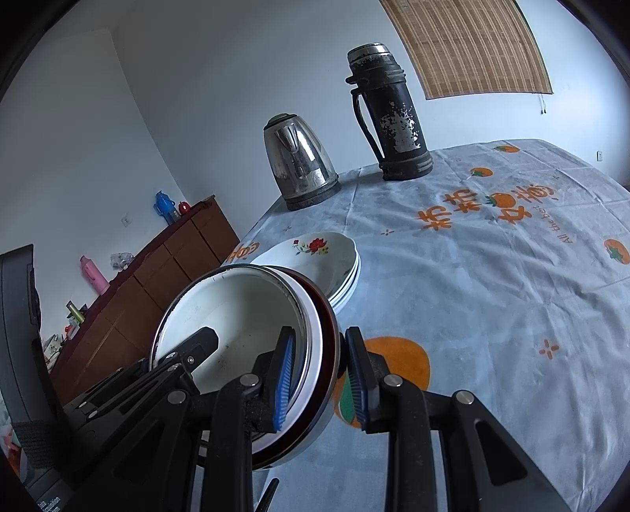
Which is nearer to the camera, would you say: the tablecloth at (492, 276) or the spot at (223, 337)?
spot at (223, 337)
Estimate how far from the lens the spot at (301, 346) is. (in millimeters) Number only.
106
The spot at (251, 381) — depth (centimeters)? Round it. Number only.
8
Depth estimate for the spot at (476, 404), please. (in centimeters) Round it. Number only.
6
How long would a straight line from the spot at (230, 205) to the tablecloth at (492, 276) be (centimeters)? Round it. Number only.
248
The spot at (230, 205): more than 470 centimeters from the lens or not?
No.
